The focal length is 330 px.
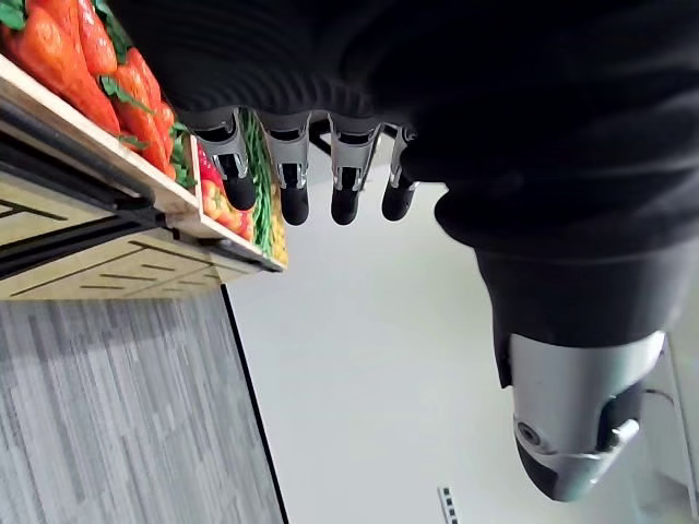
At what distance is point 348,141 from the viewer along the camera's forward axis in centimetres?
13.3

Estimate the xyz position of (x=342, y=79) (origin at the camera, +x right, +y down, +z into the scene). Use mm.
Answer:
(-3, -38, 64)

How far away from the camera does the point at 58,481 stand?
32.12 inches

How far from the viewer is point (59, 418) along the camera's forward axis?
0.869 metres

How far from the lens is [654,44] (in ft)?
0.130

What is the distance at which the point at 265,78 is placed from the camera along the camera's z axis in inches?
2.73

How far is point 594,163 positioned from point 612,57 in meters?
0.013

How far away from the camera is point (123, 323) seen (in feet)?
4.005

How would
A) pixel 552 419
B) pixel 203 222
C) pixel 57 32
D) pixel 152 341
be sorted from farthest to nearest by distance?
pixel 152 341 → pixel 203 222 → pixel 57 32 → pixel 552 419

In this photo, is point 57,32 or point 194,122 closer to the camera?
point 194,122

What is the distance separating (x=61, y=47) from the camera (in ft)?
0.783

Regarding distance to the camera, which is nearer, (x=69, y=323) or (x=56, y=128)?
(x=56, y=128)

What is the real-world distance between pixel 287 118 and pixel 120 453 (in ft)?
4.361

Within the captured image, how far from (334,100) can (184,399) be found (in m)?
1.705

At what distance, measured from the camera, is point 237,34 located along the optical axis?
0.058 m

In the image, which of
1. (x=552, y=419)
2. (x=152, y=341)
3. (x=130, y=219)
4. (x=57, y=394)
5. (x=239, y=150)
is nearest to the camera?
(x=552, y=419)

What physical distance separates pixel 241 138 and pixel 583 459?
155 millimetres

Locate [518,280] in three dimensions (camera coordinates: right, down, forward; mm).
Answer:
(32, 1, 66)

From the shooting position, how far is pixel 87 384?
0.991m

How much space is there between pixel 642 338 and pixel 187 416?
1735 mm

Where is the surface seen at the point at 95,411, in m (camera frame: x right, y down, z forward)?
(-0.786, 0.413, 0.989)

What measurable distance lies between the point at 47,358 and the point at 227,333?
130.6 centimetres

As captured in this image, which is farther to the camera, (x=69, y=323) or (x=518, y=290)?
(x=69, y=323)
